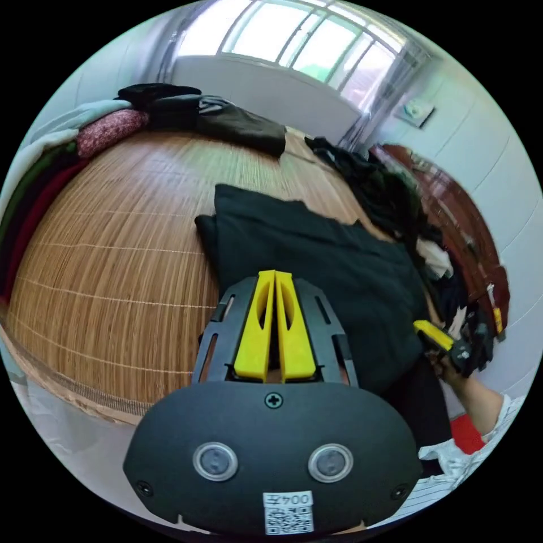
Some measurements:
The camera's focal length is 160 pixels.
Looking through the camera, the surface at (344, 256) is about 25.9 centimetres away.
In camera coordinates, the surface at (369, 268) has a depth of 27.5 centimetres.
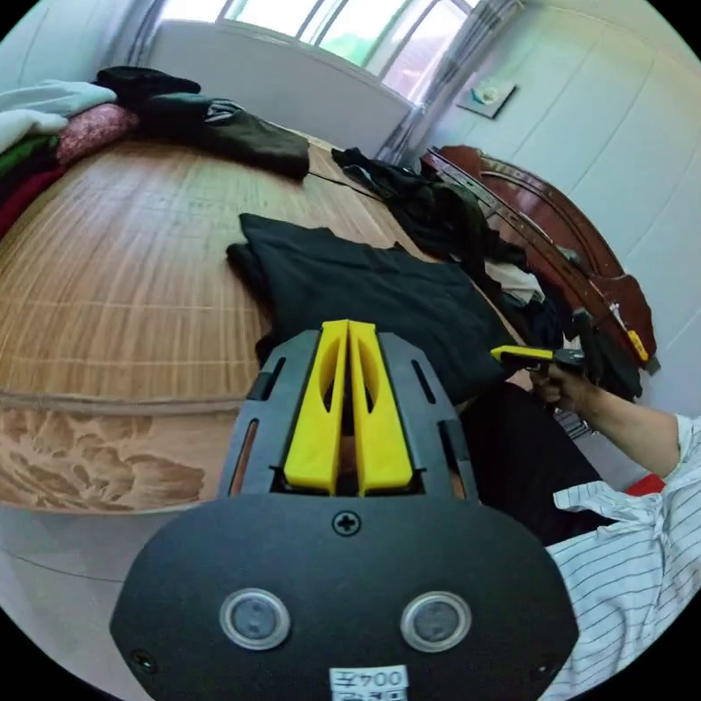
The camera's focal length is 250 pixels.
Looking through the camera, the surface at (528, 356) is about 36.8 centimetres away.
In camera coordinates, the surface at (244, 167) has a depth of 46.4 centimetres.
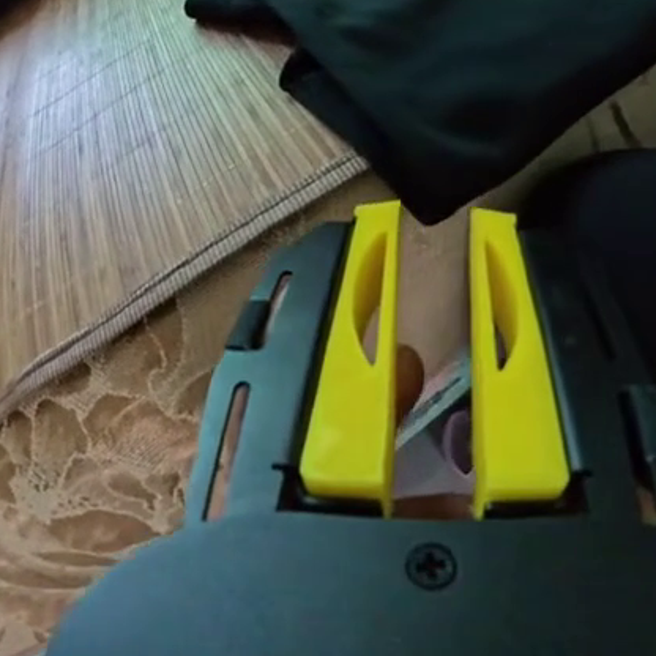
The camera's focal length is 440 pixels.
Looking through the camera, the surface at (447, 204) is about 16.2 centimetres away.
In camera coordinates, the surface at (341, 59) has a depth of 17.9 centimetres.
